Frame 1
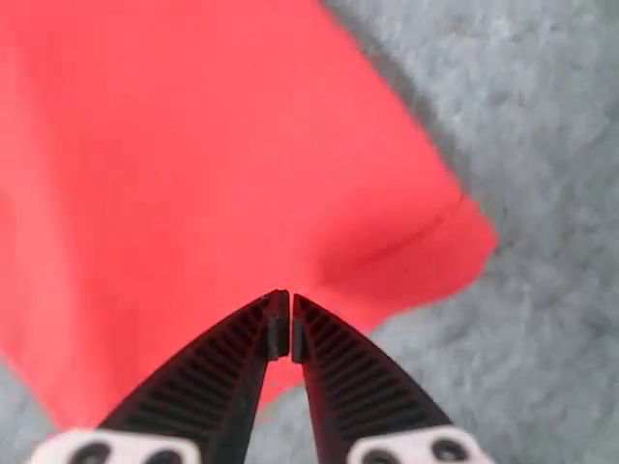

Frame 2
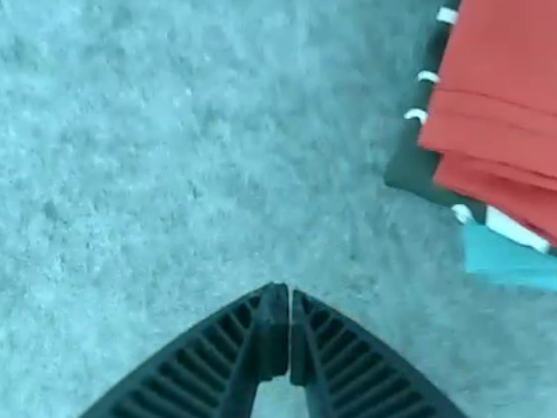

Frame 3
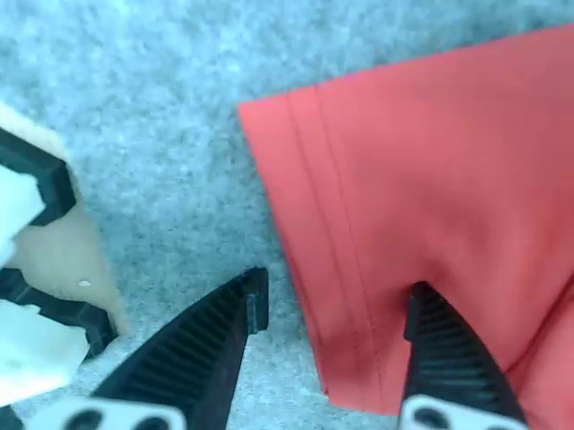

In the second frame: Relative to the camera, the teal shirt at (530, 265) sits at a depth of 0.20 meters.
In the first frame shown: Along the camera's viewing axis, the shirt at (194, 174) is 0.14 meters out.
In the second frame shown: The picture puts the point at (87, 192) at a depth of 0.26 meters.
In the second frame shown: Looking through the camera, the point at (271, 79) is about 0.25 meters away.
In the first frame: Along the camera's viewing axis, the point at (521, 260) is 0.15 meters out.
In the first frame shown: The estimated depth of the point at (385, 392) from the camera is 0.09 meters.
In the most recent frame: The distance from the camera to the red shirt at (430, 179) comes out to 0.10 meters.
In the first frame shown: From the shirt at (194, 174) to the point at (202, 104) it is 0.02 meters.
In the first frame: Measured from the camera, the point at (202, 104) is 0.13 meters away.
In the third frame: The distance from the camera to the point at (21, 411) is 0.16 meters.
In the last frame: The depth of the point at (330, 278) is 0.12 meters.
